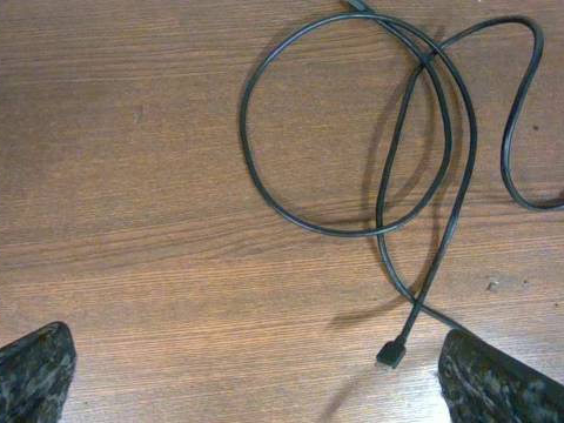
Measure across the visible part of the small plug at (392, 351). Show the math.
True span ~ 2.3 cm
Edge pixels: (384, 364), (400, 341)
Apparent span = sqrt((400 - 384)**2 + (364 - 341)**2) = 28 px
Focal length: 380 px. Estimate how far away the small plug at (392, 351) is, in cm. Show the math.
Depth = focal length * true span / apparent span = 380 * 2.3 / 28 = 31.2 cm
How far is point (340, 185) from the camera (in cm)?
34.0
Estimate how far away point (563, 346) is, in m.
0.322
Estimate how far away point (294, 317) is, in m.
0.323
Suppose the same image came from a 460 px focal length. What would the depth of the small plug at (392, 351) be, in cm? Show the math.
Depth = focal length * true span / apparent span = 460 * 2.3 / 28 = 37.8 cm
